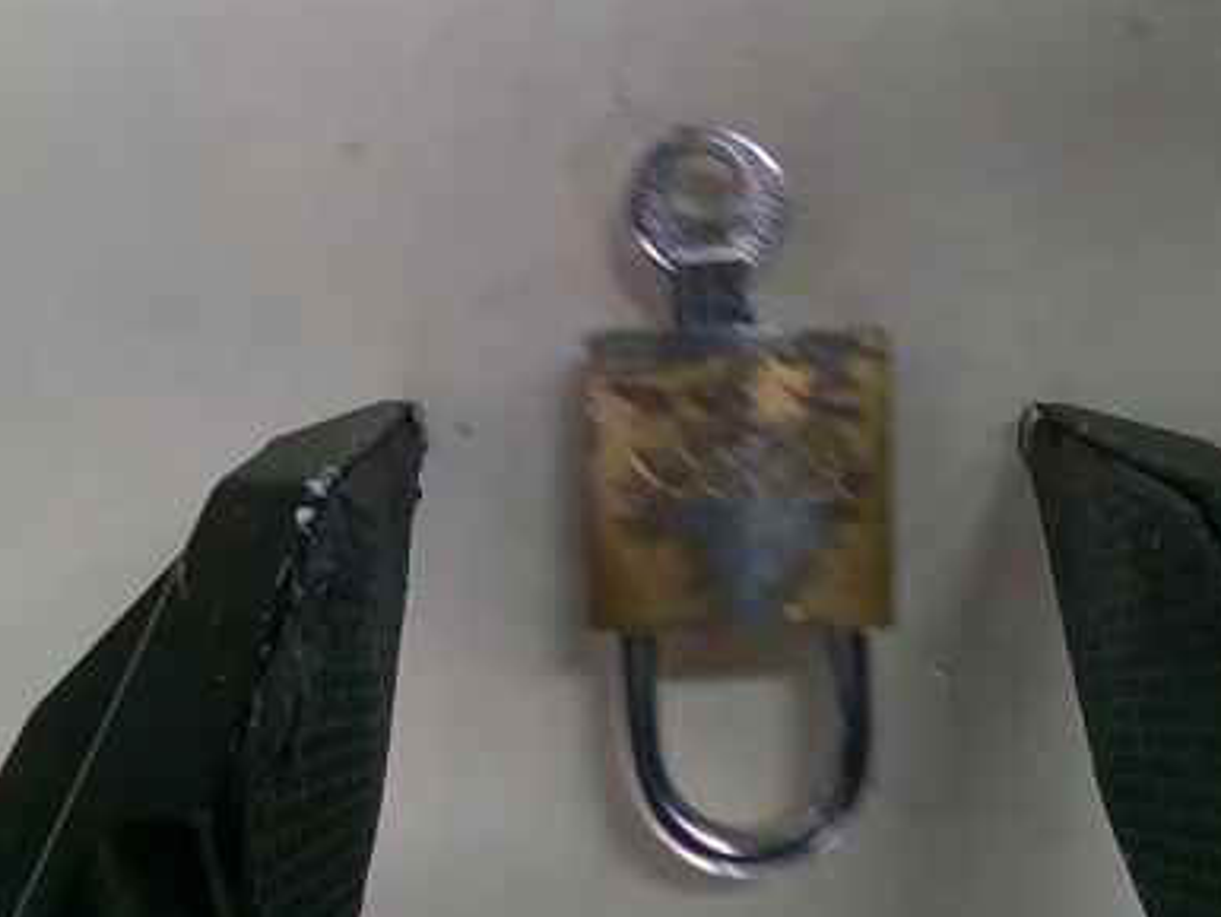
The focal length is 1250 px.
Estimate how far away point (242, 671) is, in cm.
6.6
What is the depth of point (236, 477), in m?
0.092
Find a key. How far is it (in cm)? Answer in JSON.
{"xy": [705, 207], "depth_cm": 10.2}
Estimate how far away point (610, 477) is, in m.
0.097
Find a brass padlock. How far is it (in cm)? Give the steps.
Location: (734, 480)
Edges: (735, 134), (735, 877)
Size in the image = 877 - 134 = 743 px
Actual size ≈ 6.0 cm
Depth = focal length · actual size / size in the image = 1250 · 6.0 / 743 = 10.1 cm
